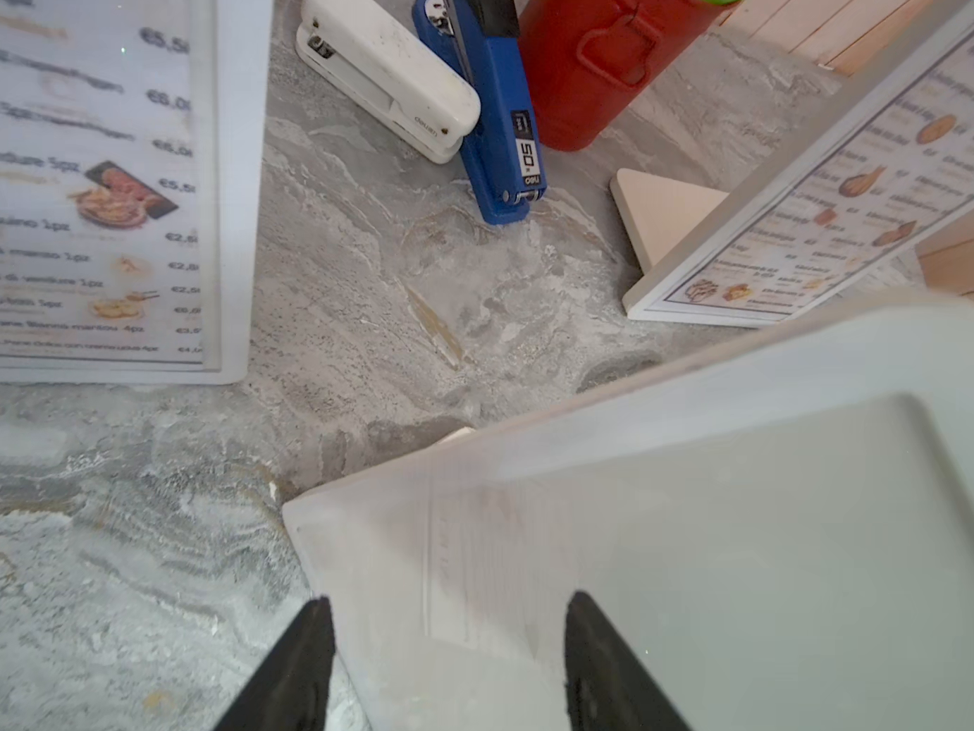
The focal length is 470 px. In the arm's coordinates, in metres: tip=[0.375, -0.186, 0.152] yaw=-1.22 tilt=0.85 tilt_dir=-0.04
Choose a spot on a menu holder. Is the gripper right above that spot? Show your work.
Menu holder: pixel (25, 150)
Going straight down, the gripper lands at: (353, 567)
Error right in the image: about -0.094 m
Error up in the image: about 0.092 m
Image right, in the arm's axes = (cos(yaw), sin(yaw)) = (cos(-1.22), sin(-1.22)) = (0.344, -0.939)
Image up, in the arm's axes = (-sin(yaw), cos(yaw)) = (0.939, 0.344)
Move = error right * image right + error up * image up = -0.094 * (0.344, -0.939) + 0.092 * (0.939, 0.344) = (0.054, 0.120) m
Target = tip + move = (0.375, -0.186) + (0.054, 0.120) = (0.429, -0.066) m
Distance to move = sqrt(0.054^2 + 0.120^2) = 0.132 m
Lined up (within 0.02 m)? 0.132 >= 0.02, so no
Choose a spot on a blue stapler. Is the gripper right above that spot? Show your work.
Blue stapler: pixel (466, 24)
Going straight down, the gripper lands at: (353, 567)
Error right in the image: about 0.049 m
Error up in the image: about 0.262 m
Image right, in the arm's axes = (cos(yaw), sin(yaw)) = (cos(-1.22), sin(-1.22)) = (0.344, -0.939)
Image up, in the arm's axes = (-sin(yaw), cos(yaw)) = (0.939, 0.344)
Move = error right * image right + error up * image up = 0.049 * (0.344, -0.939) + 0.262 * (0.939, 0.344) = (0.263, 0.044) m
Target = tip + move = (0.375, -0.186) + (0.263, 0.044) = (0.638, -0.142) m
Distance to move = sqrt(0.263^2 + 0.044^2) = 0.267 m
Lined up (within 0.02 m)? 0.267 >= 0.02, so no
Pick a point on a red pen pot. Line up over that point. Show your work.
Red pen pot: pixel (612, 21)
Going straight down, the gripper lands at: (353, 567)
Error right in the image: about 0.110 m
Error up in the image: about 0.243 m
Image right, in the arm's axes = (cos(yaw), sin(yaw)) = (cos(-1.22), sin(-1.22)) = (0.344, -0.939)
Image up, in the arm's axes = (-sin(yaw), cos(yaw)) = (0.939, 0.344)
Move = error right * image right + error up * image up = 0.110 * (0.344, -0.939) + 0.243 * (0.939, 0.344) = (0.266, -0.020) m
Target = tip + move = (0.375, -0.186) + (0.266, -0.020) = (0.641, -0.206) m
Distance to move = sqrt(0.266^2 + (-0.020)^2) = 0.267 m
Already lined up (within 0.02 m)? 0.267 >= 0.02, so no
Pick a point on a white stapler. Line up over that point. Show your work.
White stapler: pixel (358, 47)
Going straight down, the gripper lands at: (353, 567)
Error right in the image: about -0.009 m
Error up in the image: about 0.230 m
Image right, in the arm's axes = (cos(yaw), sin(yaw)) = (cos(-1.22), sin(-1.22)) = (0.344, -0.939)
Image up, in the arm's axes = (-sin(yaw), cos(yaw)) = (0.939, 0.344)
Move = error right * image right + error up * image up = -0.009 * (0.344, -0.939) + 0.230 * (0.939, 0.344) = (0.213, 0.088) m
Target = tip + move = (0.375, -0.186) + (0.213, 0.088) = (0.588, -0.098) m
Distance to move = sqrt(0.213^2 + 0.088^2) = 0.230 m
Already lined up (within 0.02 m)? 0.230 >= 0.02, so no
